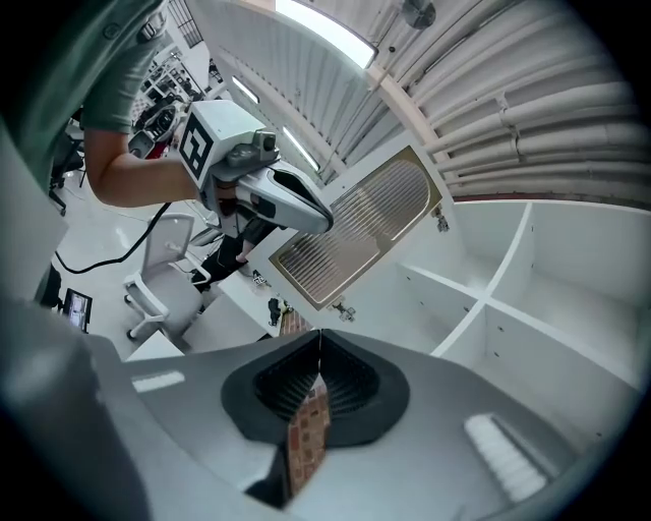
Operator: Let me know whether the spot at x=235, y=199 is farther from the camera than 100 millimetres. Answer yes or no.
Robot: yes
Operator: Let me know whether the spot at x=245, y=198 is farther from the camera than 200 millimetres. Answer yes or no.
Robot: no
Operator: Let me know whether the spot at x=239, y=274 is farther from the camera than 900 millimetres. Answer yes or no.
Robot: yes
Operator: Let me know whether the spot at x=347, y=158 is farther from the camera than 1000 millimetres. Answer yes or no.
Robot: yes
Operator: Let me know whether the spot at x=330, y=122 is farther from the camera than 4000 millimetres. Answer yes or no.
Robot: no
Operator: Let me know whether the spot at x=219, y=190 is farther from the camera than 60 millimetres. Answer yes or no.
Robot: yes
